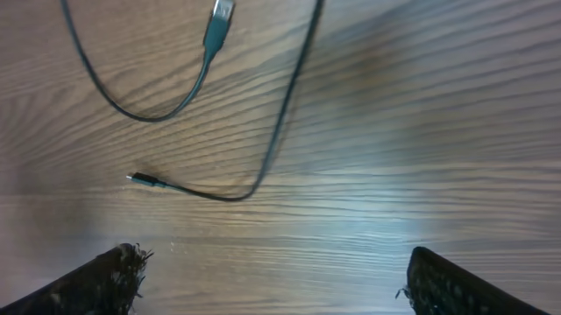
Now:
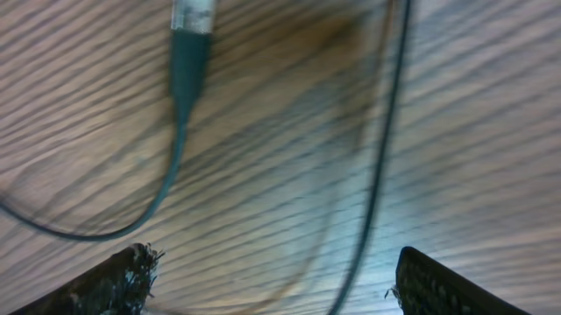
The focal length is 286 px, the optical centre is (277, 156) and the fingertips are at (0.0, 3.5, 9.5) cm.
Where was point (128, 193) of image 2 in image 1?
[168, 99]
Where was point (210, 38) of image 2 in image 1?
[229, 22]
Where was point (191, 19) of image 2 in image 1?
[221, 10]
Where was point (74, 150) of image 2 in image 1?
[146, 68]
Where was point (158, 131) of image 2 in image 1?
[193, 65]
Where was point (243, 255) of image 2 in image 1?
[223, 150]
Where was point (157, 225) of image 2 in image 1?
[179, 121]
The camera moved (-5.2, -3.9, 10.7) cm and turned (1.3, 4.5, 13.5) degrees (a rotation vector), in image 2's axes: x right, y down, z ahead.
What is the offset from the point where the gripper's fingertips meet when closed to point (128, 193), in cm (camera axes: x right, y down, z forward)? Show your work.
Match in image 1: (168, 99)
Lens distortion: small
With the camera's turn undone = (168, 99) rotated by (-1.3, -4.5, -13.5) degrees = (132, 134)
Parallax in y = 134 - 193 = -59 px
Pixels from centre = 134 - 156 = -22 px
Depth = (focal length * move down - pixels from centre * move ahead) / parallax = (286 * (-3.9) - (-22) * 10.7) / (-59) = (-1115.4 - (-235.4)) / (-59) = -880 / (-59) = 14.9 cm
Right of the camera = (x - centre x) * depth / focal length = (128 - 277) * 14.9 / 286 = -7.8 cm
Down from the camera = (y - centre y) * depth / focal length = (193 - 156) * 14.9 / 286 = 1.9 cm
From the fingertips = (right, down, depth) - fingertips = (-7.8, 1.9, 14.9) - (0.0, 3.5, 9.5) = (-7.8, -1.6, 5.4) cm
Between the fingers? no
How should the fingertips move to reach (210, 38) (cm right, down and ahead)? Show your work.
Match in image 1: (229, 22)
Lens distortion: small, but the shift is too small to rely on once the turn is undone
Depth ~ 11.1 cm
Right of the camera = (x - centre x) * depth / focal length = (210 - 277) * 11.1 / 286 = -2.6 cm
Down from the camera = (y - centre y) * depth / focal length = (38 - 156) * 11.1 / 286 = -4.6 cm
From the fingertips = (right, down, depth) - fingertips = (-2.6, -4.6, 11.1) - (0.0, 3.5, 9.5) = (-2.6, -8.1, 1.6) cm
Between the fingers? no
